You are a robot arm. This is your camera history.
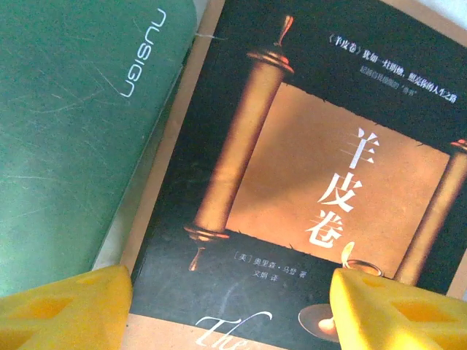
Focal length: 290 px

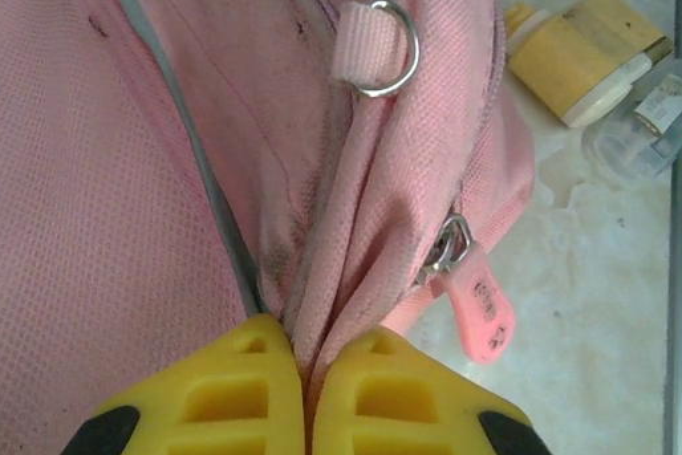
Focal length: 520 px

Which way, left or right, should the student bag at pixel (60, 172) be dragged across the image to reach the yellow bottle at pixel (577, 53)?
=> Right
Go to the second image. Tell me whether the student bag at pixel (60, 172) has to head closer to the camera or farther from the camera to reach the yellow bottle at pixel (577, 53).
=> Farther
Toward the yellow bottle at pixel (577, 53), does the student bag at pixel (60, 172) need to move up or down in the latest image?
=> Up
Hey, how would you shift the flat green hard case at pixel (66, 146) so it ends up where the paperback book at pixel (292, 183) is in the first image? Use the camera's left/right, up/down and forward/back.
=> Right by 72 millimeters; down by 12 millimeters; forward by 27 millimeters
